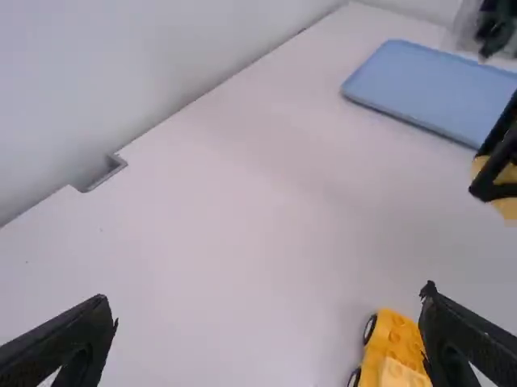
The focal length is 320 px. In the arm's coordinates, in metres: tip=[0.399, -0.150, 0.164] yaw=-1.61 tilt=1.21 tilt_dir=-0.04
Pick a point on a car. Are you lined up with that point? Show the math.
Car: at (392, 363)
Spot straight below the gripper: below the image
Offset right in the image: about 0.094 m
Offset up in the image: about 0.030 m
Image right, in the arm's axes = (cos(yaw), sin(yaw)) = (cos(-1.61), sin(-1.61)) = (-0.039, -0.999)
Image up, in the arm's axes = (-sin(yaw), cos(yaw)) = (0.999, -0.039)
Move = offset right * image right + offset up * image up = 0.094 * (-0.039, -0.999) + 0.030 * (0.999, -0.039) = (0.026, -0.095) m
New position = tip + move = (0.399, -0.150) + (0.026, -0.095) = (0.425, -0.245) m
Distance to move = sqrt(0.026^2 + (-0.095)^2) = 0.098 m
Lined up (within 0.02 m)? 0.098 >= 0.02, so no
